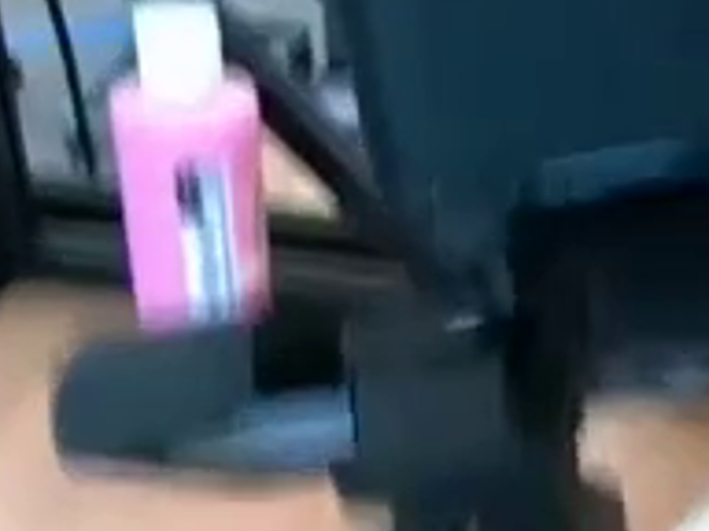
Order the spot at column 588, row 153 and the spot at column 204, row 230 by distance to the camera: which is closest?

The spot at column 588, row 153 is closer to the camera.

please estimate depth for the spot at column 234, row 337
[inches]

It's about 6.9 inches away.

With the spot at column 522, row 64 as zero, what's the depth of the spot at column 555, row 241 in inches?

Roughly 1.9 inches.

